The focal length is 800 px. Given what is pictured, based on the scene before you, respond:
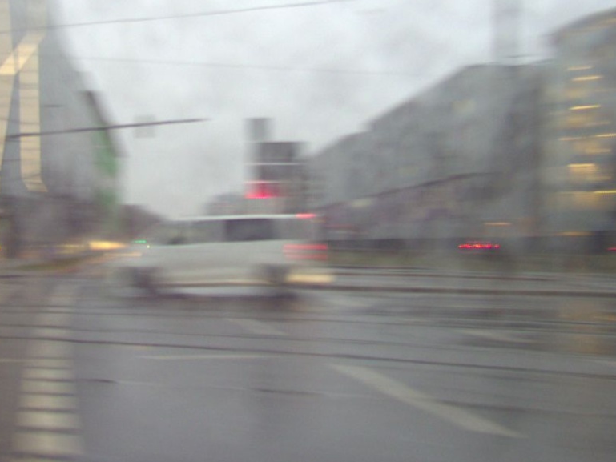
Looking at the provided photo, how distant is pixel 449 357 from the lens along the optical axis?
950 cm

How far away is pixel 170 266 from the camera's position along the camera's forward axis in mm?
18774

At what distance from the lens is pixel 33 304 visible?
17164mm

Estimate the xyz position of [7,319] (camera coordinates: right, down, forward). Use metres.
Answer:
(-5.32, 1.55, 13.50)

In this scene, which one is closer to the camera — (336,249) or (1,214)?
(336,249)

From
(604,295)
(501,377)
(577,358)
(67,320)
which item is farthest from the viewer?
(604,295)

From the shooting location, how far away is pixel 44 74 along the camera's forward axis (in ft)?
231

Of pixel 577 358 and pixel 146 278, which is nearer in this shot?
pixel 577 358

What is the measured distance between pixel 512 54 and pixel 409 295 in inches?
449

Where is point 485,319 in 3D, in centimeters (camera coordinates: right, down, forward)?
(298, 150, 1475)

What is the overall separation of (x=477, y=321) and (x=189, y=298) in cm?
719

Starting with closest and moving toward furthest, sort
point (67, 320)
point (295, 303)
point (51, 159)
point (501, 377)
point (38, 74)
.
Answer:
point (501, 377) → point (67, 320) → point (295, 303) → point (51, 159) → point (38, 74)

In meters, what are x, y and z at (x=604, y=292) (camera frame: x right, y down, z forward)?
(6.71, 1.40, 20.19)

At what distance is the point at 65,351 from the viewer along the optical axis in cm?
967

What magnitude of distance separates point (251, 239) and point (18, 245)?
4202 cm

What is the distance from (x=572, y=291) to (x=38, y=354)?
1443 cm

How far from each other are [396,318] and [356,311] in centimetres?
182

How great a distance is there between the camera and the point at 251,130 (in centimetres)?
3210

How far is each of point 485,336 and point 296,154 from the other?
832 inches

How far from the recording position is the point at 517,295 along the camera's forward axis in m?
20.4

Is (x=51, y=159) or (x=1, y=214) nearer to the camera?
(x=1, y=214)

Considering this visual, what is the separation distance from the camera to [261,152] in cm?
3210

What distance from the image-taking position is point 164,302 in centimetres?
1855
